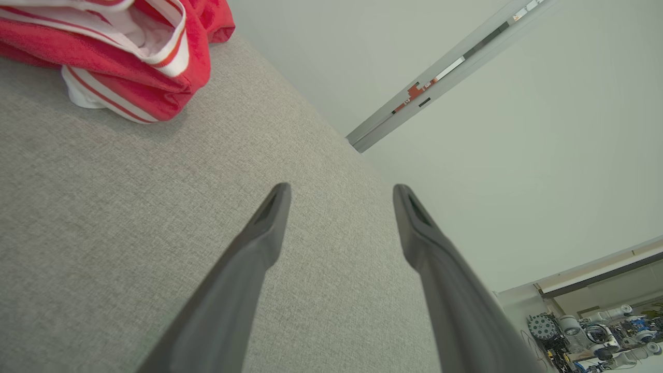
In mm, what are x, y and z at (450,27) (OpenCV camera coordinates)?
(278, -354, 581)

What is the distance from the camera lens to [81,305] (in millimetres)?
118

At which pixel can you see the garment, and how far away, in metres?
(130, 52), 0.138 metres

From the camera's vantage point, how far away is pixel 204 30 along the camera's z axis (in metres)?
0.199

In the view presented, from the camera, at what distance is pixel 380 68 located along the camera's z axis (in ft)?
2.151

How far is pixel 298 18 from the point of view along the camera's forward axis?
61.7 cm

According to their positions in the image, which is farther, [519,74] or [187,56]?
[519,74]

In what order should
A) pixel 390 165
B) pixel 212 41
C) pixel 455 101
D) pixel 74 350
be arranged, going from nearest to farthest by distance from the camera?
1. pixel 74 350
2. pixel 212 41
3. pixel 455 101
4. pixel 390 165

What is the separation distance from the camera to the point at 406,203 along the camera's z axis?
9.1 cm

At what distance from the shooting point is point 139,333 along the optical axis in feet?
0.423

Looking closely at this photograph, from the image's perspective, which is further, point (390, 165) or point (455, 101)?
point (390, 165)

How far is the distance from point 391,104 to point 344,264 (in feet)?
1.833

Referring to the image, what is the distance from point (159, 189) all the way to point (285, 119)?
18.8 centimetres

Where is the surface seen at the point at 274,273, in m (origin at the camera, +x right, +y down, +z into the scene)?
(-0.045, 0.076, 0.199)

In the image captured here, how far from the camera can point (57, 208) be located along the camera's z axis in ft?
0.421

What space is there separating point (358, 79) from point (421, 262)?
26.42 inches

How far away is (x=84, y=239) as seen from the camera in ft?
0.430

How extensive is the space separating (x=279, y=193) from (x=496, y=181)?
34.73 inches
